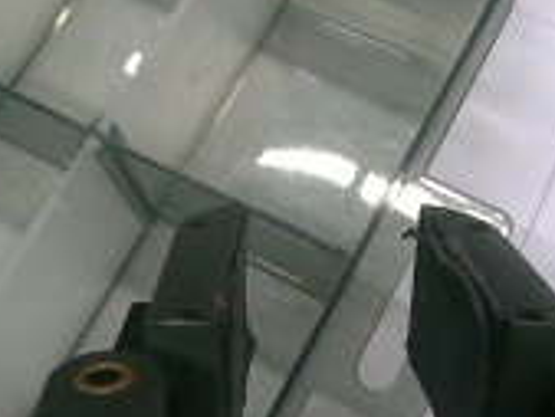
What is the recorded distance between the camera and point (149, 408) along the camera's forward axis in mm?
65

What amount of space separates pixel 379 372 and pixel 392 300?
0.62 inches

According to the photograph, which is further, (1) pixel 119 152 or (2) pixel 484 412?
(1) pixel 119 152

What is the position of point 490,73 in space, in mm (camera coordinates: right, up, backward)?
(50, 31, -169)

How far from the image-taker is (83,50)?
0.175 metres

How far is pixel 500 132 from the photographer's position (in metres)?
0.164

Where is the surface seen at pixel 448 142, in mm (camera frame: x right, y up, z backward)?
(39, 15, -163)

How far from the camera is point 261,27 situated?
169mm

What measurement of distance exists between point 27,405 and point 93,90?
0.245 ft

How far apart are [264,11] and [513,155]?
66 millimetres

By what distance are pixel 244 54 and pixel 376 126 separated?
0.114 ft

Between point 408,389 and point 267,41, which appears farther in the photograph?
point 267,41

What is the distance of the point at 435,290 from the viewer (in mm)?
91

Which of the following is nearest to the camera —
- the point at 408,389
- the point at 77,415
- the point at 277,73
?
the point at 77,415

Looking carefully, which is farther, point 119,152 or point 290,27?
point 290,27

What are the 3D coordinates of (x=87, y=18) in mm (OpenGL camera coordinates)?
(-47, 47, -178)

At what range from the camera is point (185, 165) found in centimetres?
16.3

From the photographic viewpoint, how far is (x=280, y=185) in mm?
161

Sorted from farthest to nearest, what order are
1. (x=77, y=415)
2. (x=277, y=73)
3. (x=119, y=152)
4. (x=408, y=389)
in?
(x=277, y=73) > (x=408, y=389) > (x=119, y=152) > (x=77, y=415)

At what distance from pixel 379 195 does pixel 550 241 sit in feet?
0.125

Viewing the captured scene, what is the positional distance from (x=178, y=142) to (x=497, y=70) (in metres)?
0.076

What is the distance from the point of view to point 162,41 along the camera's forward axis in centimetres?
12.8

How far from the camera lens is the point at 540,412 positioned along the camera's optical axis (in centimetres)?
7.5
